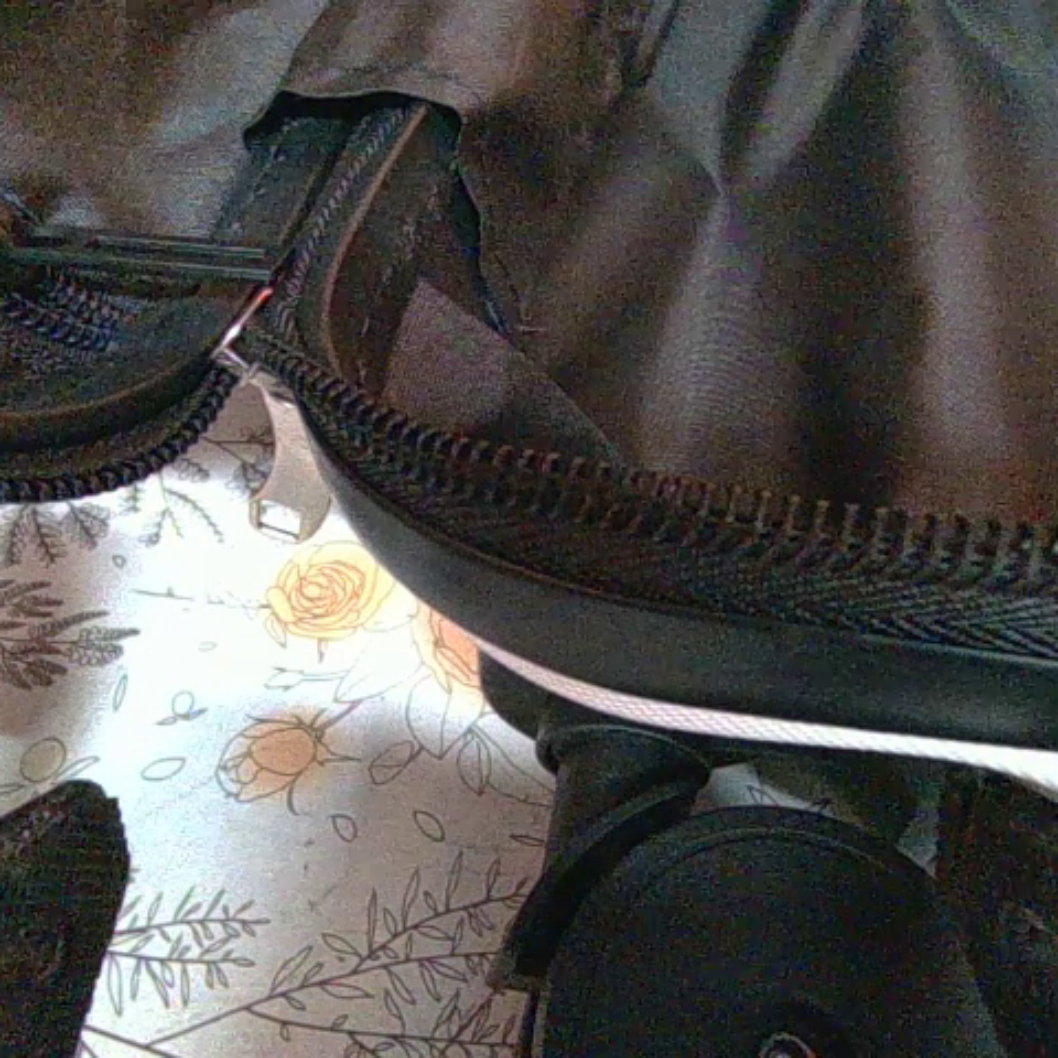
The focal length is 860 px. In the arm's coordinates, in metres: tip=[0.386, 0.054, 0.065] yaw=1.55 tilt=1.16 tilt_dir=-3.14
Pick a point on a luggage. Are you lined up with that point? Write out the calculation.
Luggage: pixel (737, 552)
Spot straight below the gripper: (539, 867)
Offset right in the picture: about 0.020 m
Offset up in the picture: about 0.010 m
Picture right, in the arm's axes = (cos(yaw), sin(yaw)) = (cos(1.55), sin(1.55)) = (0.021, 1.000)
Picture up, in the arm's axes = (-sin(yaw), cos(yaw)) = (-1.000, 0.021)
Move = offset right * picture right + offset up * picture up = 0.020 * (0.021, 1.000) + 0.010 * (-1.000, 0.021) = (-0.010, 0.020) m
New position = tip + move = (0.386, 0.054) + (-0.010, 0.020) = (0.376, 0.074) m
Distance to move = sqrt((-0.010)^2 + 0.020^2) = 0.022 m
Lined up (within 0.02 m)? 0.022 >= 0.02, so no
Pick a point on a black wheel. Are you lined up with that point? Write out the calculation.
Black wheel: pixel (759, 937)
Spot straight below the gripper: (539, 867)
Offset right in the picture: about 0.024 m
Offset up in the picture: about -0.009 m
Picture right, in the arm's axes = (cos(yaw), sin(yaw)) = (cos(1.55), sin(1.55)) = (0.021, 1.000)
Picture up, in the arm's axes = (-sin(yaw), cos(yaw)) = (-1.000, 0.021)
Move = offset right * picture right + offset up * picture up = 0.024 * (0.021, 1.000) + (-0.009) * (-1.000, 0.021) = (0.010, 0.024) m
New position = tip + move = (0.386, 0.054) + (0.010, 0.024) = (0.396, 0.078) m
Distance to move = sqrt(0.010^2 + 0.024^2) = 0.026 m
Lined up (within 0.02 m)? 0.026 >= 0.02, so no
